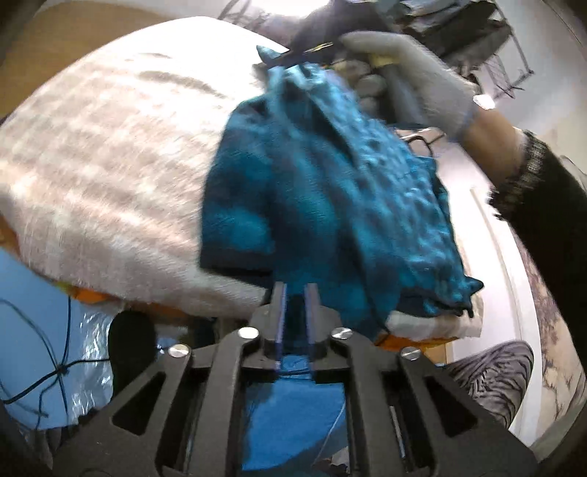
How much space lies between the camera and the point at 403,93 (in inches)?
6.03

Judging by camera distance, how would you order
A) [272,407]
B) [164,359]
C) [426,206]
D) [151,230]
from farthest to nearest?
[426,206] > [272,407] > [151,230] > [164,359]

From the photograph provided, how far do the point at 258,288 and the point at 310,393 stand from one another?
27.3 centimetres

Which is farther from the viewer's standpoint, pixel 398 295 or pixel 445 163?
pixel 445 163

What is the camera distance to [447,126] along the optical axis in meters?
0.148

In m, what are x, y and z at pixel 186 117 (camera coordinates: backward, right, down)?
(-0.154, -0.091, -0.095)

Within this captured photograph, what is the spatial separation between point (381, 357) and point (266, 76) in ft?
1.168

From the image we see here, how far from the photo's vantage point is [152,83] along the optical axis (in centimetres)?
14.6

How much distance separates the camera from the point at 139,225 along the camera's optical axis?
10.2 centimetres

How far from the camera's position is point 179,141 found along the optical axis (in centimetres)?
14.1

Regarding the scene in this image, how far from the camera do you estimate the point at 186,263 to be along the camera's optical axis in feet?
0.371

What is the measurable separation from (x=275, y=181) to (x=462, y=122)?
0.172 meters

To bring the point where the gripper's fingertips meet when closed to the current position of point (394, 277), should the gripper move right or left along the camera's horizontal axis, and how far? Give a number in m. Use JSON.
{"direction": "right", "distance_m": 0.095}

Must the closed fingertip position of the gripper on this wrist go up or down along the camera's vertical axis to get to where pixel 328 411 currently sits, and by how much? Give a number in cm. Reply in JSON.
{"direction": "down", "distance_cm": 27.3}

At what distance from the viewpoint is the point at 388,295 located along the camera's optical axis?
0.189m

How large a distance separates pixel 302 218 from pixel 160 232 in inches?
3.73

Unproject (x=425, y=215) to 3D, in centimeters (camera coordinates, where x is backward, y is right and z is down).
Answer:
(-36.1, 23.8, -3.0)

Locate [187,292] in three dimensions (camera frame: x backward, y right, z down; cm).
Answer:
(-11.3, -6.1, 3.5)

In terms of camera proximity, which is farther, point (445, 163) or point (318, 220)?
point (445, 163)

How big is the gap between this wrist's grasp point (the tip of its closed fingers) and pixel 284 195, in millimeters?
68

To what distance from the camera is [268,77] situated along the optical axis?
0.276 metres

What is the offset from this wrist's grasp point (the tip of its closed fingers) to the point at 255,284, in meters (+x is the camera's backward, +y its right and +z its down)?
(-0.003, -0.024, -0.002)

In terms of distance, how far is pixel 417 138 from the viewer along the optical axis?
140.4 centimetres

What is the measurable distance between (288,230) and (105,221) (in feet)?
0.385

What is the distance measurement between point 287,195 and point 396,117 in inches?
4.85

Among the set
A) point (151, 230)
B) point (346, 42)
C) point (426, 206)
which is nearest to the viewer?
point (151, 230)

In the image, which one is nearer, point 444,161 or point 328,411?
point 328,411
